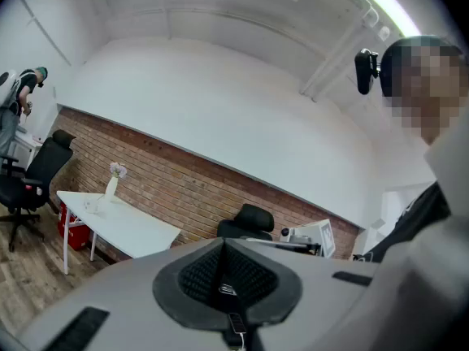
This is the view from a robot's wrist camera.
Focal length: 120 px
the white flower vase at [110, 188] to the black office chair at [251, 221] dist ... 118 cm
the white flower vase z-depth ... 80 cm
